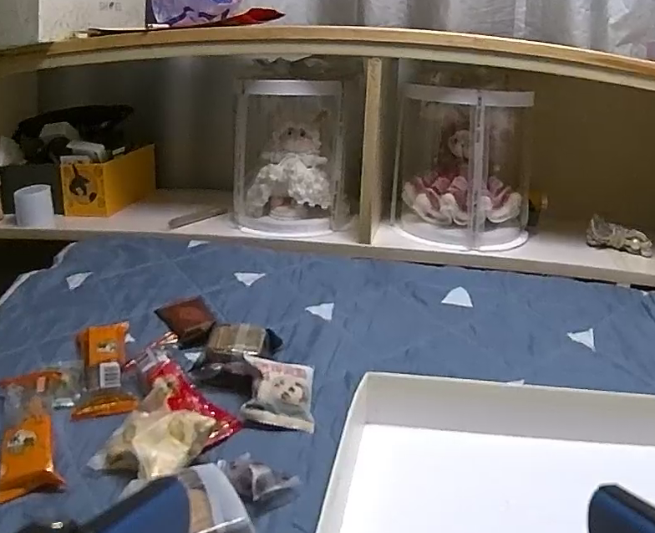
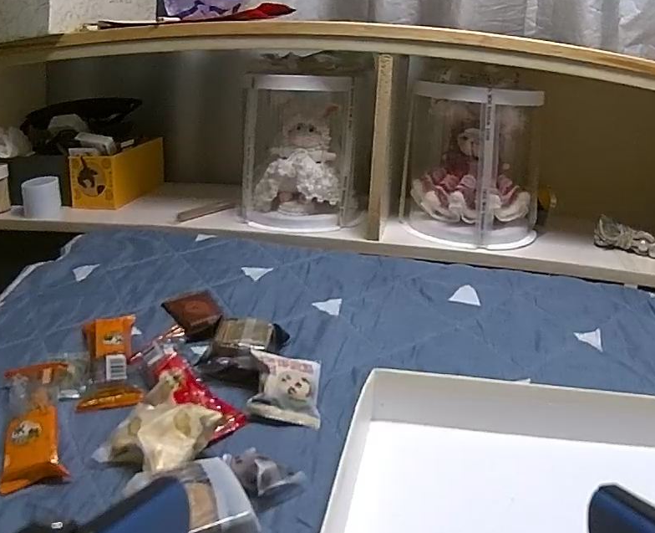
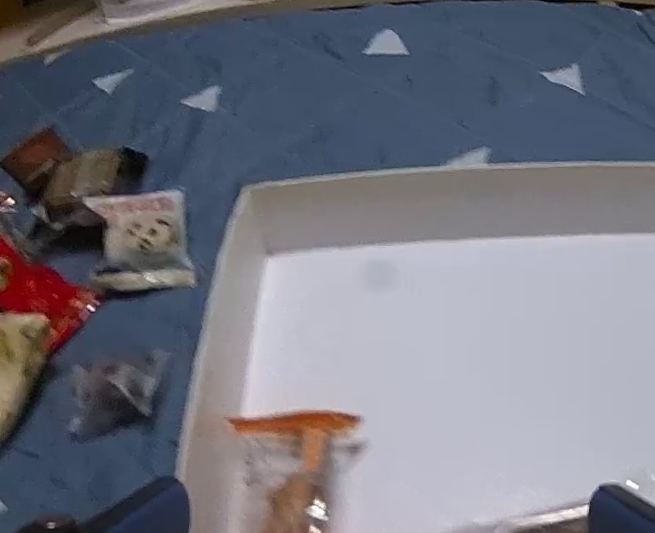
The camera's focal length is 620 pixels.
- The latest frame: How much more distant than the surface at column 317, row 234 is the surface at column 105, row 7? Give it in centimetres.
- 26.8 cm
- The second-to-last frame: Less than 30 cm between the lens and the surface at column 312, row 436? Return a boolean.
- false
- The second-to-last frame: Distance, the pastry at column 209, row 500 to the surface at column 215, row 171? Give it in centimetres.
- 82.6 cm
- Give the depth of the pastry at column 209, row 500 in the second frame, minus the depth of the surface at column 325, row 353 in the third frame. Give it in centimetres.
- 7.4 cm
